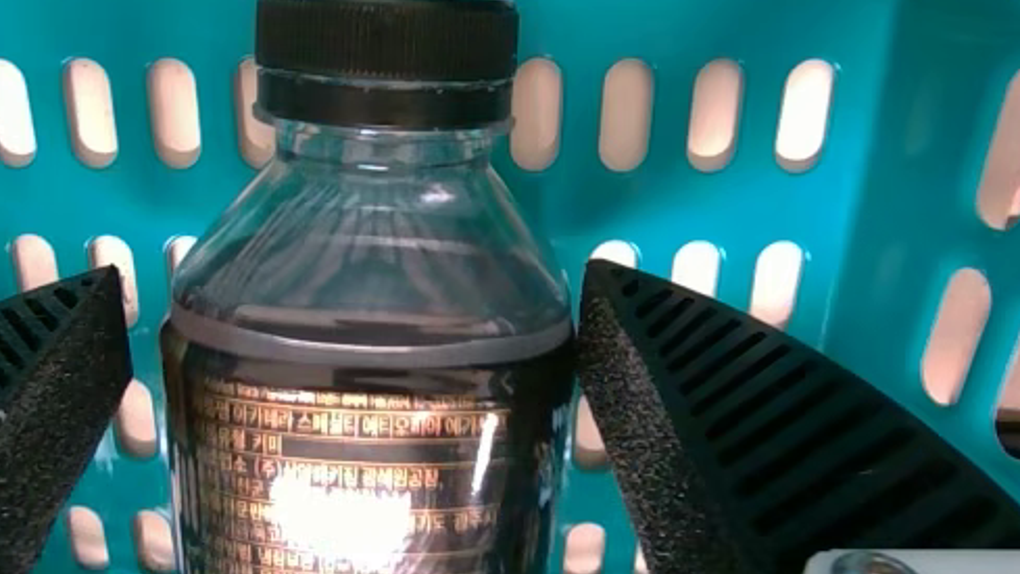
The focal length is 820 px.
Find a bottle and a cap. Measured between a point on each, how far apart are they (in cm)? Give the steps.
Bottle: at (370, 324), depth ≈ 10.4 cm
Cap: at (347, 57), depth ≈ 10.5 cm
Gap in the image plane ≈ 3.5 cm
Depth gap = 10.5 − 10.4 = 0.1 cm
Straight-line distance = √(gap in the image plane² + depth gap²) = √(3.5² + 0.1²) = 3.5 cm
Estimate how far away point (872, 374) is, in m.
0.165
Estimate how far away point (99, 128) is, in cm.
16.5
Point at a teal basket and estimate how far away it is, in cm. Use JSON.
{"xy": [818, 74], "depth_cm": 15.7}
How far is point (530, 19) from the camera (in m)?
0.154
